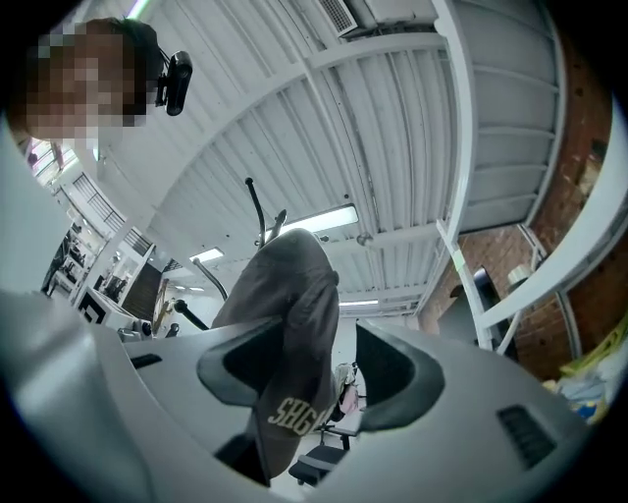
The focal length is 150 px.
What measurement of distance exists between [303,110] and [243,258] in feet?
9.35

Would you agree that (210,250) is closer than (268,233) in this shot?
No

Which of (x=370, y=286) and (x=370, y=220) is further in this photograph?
(x=370, y=286)

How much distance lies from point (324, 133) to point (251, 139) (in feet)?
2.40

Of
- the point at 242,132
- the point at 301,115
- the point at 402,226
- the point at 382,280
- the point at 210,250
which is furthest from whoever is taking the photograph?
the point at 382,280

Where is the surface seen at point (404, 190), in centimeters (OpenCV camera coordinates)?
(99.6, -64.6, 144.6)

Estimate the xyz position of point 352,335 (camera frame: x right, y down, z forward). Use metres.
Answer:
(1.072, 2.510, 3.827)

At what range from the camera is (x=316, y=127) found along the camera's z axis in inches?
43.78

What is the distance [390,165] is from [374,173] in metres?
0.18

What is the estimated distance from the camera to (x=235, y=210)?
1999mm

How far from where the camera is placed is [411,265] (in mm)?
2430

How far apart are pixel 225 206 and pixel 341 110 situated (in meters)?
1.93

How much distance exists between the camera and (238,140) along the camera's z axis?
125.0 centimetres

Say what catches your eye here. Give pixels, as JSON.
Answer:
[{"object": "cap", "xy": [287, 306]}]

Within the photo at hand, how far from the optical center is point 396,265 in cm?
249.8

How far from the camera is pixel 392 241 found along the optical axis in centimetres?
189.9

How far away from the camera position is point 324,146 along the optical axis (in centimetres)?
124.7

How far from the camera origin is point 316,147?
1.26 m
